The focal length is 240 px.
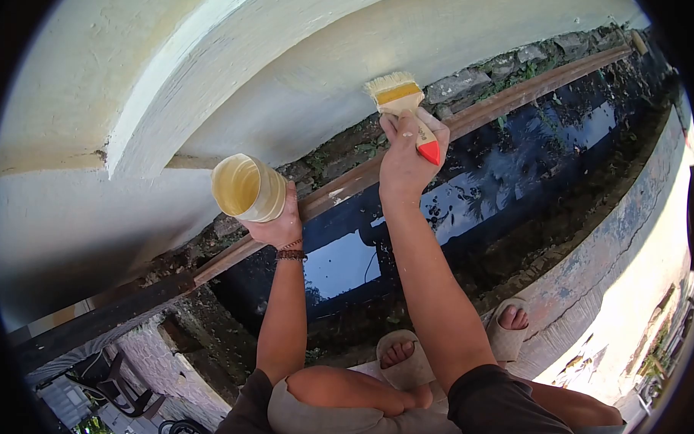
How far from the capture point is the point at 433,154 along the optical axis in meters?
0.23

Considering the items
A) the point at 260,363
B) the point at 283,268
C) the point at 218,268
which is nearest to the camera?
the point at 260,363

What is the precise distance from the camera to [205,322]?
633 mm

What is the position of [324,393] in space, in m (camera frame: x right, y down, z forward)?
(-0.024, 0.185, 0.193)

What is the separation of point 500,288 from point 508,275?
54 millimetres

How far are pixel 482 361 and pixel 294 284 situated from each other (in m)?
0.30

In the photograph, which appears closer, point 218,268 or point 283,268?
point 283,268

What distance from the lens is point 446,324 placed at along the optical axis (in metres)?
0.23

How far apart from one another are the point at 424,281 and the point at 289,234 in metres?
0.23

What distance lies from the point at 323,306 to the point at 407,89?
0.82 meters

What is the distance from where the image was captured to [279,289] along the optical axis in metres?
0.36

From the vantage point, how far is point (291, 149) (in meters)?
0.46

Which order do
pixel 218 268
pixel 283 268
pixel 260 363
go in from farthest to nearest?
pixel 218 268, pixel 283 268, pixel 260 363

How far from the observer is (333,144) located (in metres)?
0.54

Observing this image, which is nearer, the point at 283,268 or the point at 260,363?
the point at 260,363

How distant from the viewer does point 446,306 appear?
23.0 centimetres

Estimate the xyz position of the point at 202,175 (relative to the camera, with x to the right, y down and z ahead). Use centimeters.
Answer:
(-22.2, -6.3, 30.6)

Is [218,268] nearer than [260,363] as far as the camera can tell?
No

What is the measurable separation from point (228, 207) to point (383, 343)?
0.42 m

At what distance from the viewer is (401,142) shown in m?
0.24

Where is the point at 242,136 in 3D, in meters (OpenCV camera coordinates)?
(-0.159, -0.122, 0.315)

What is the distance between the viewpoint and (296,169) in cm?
55.7

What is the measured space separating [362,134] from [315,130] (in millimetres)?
150
